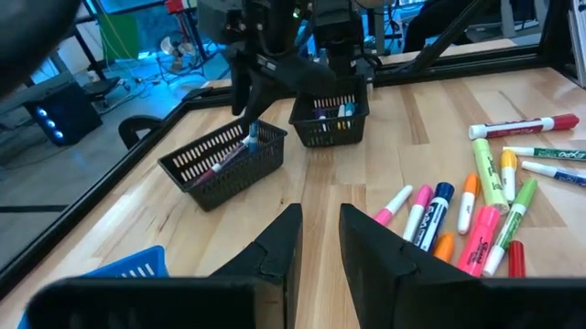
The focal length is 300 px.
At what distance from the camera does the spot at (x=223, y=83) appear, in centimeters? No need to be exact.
77cm
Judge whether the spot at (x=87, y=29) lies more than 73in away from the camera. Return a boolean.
true
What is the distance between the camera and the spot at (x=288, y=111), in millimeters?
581mm
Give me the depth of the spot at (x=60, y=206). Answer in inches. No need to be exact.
84in
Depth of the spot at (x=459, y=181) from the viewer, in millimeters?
334mm
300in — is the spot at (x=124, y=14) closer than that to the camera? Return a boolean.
true
